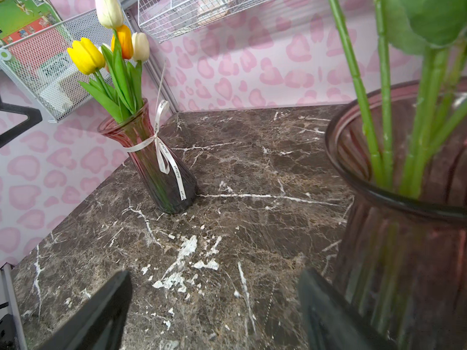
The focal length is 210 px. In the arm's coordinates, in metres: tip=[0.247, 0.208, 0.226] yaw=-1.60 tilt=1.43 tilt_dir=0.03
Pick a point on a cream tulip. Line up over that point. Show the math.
Cream tulip: pixel (110, 14)
Going straight down, the gripper lands: below the picture
Error right in the picture ≈ -0.099 m
Error up in the picture ≈ 0.295 m
Picture right, in the arm's axes = (cos(yaw), sin(yaw)) = (cos(-1.60), sin(-1.60)) = (-0.029, -1.000)
Picture up, in the arm's axes = (-sin(yaw), cos(yaw)) = (1.000, -0.029)
Move = error right × picture right + error up × picture up = -0.099 × (-0.029, -1.000) + 0.295 × (1.000, -0.029) = (0.298, 0.090) m
Target = tip + move = (0.247, 0.208) + (0.298, 0.090) = (0.545, 0.298) m
Length of the move = √(0.298² + 0.090²) = 0.311 m
Lined up to begin with (within 0.02 m)? 0.311 ≥ 0.02, so no
